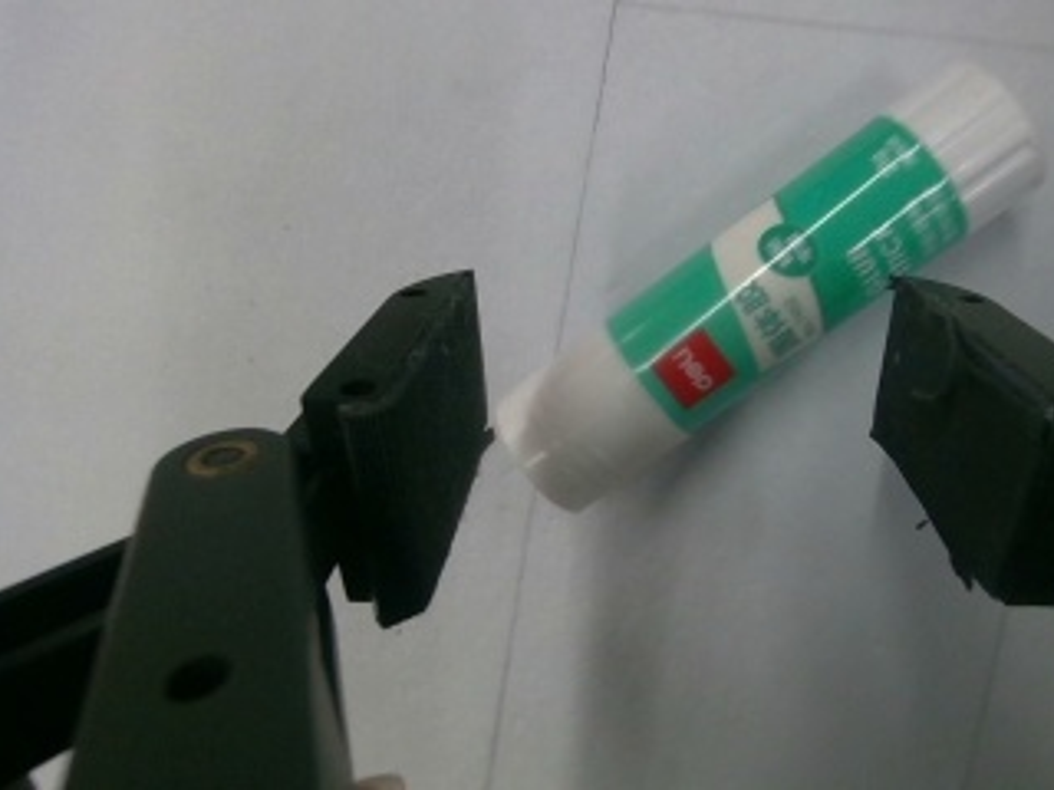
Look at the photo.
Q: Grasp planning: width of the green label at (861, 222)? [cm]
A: 2.2 cm
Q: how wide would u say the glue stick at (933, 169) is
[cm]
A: 2.3 cm
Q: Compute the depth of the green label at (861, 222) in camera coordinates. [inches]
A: 4.3 in
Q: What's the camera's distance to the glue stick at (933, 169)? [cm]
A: 10.7 cm
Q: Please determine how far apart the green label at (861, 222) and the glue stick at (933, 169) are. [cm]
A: 1.3 cm
